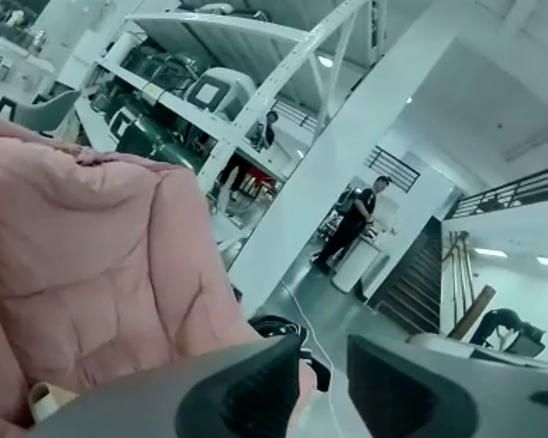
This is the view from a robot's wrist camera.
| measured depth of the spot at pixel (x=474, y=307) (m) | 1.75 |
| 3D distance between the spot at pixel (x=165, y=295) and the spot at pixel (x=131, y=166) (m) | 0.31 |
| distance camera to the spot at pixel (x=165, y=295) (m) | 0.51 |
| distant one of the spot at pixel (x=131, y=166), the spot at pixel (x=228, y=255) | spot at pixel (x=228, y=255) |
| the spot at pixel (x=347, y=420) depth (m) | 0.88 |
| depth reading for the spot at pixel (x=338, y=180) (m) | 1.04 |
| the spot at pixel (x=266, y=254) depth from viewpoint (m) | 1.10 |
